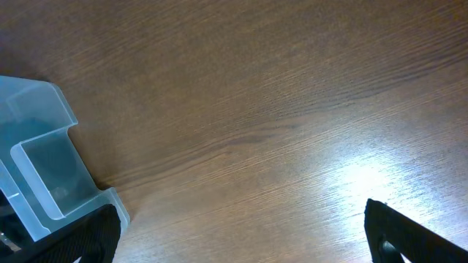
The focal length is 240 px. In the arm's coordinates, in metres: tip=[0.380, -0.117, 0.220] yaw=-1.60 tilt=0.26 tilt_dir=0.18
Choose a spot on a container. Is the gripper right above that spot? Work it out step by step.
Container: at (53, 193)
Where the gripper would land: (242, 127)
Gap right in the picture ≈ -0.212 m
Gap up in the picture ≈ -0.068 m
Picture right, in the arm's axes = (cos(yaw), sin(yaw)) = (cos(-1.60), sin(-1.60)) = (-0.029, -1.000)
Picture up, in the arm's axes = (-sin(yaw), cos(yaw)) = (1.000, -0.029)
Move = gap right × picture right + gap up × picture up = -0.212 × (-0.029, -1.000) + (-0.068) × (1.000, -0.029) = (-0.062, 0.214) m
Target = tip + move = (0.380, -0.117) + (-0.062, 0.214) = (0.318, 0.097) m
Length of the move = √((-0.062)² + 0.214²) = 0.223 m
Lined up (within 0.02 m)? 0.223 ≥ 0.02, so no
